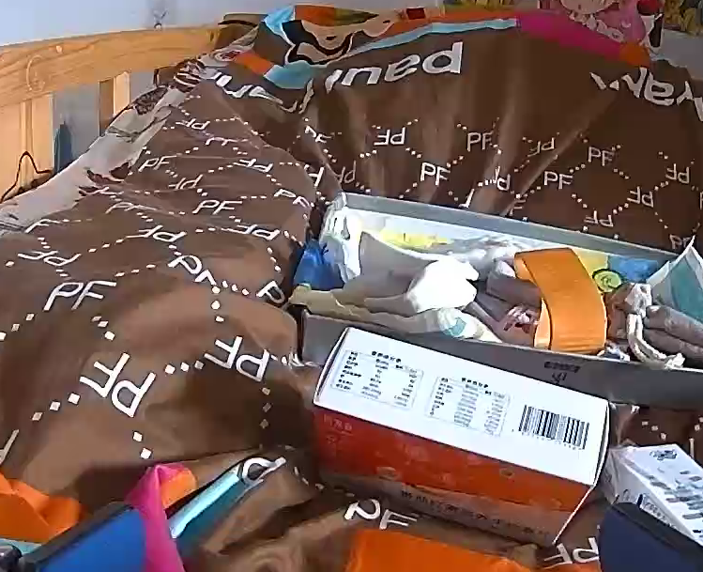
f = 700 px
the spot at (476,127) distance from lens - 30 inches
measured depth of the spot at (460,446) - 11 inches
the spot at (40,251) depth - 16 inches
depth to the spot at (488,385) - 12 inches
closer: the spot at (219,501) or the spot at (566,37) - the spot at (219,501)
